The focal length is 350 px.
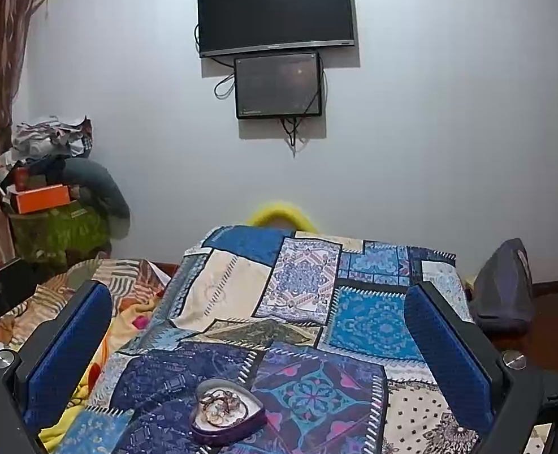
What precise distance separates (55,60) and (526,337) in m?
3.059

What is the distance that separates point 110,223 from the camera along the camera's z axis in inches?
75.77

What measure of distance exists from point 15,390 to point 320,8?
163.2 centimetres

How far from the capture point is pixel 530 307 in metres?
1.295

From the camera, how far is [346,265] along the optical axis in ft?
3.036

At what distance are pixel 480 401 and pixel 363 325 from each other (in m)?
0.707

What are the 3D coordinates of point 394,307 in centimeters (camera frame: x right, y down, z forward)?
(27.6, 19.7, 79.3)

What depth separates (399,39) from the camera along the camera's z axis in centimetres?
136.6

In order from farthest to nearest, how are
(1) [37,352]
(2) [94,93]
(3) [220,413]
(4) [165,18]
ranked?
(2) [94,93] → (4) [165,18] → (3) [220,413] → (1) [37,352]

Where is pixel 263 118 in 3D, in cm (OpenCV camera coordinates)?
(-7.2, -51.0, 159.6)

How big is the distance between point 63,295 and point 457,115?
71.60 inches

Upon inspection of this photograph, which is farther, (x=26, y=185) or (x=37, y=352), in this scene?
(x=26, y=185)

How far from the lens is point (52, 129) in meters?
1.518

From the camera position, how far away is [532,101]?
1.310 meters

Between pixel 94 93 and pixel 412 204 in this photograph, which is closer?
pixel 412 204

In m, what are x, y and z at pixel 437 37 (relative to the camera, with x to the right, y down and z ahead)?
(0.758, -0.846, 1.325)

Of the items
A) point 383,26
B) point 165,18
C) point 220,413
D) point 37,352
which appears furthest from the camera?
point 165,18

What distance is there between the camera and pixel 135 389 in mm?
470

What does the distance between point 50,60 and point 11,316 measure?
1734mm

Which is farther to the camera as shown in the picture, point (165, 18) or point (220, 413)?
point (165, 18)

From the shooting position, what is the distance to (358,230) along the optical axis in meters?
1.680

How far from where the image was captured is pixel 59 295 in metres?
0.991

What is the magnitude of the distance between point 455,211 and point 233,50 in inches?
51.59
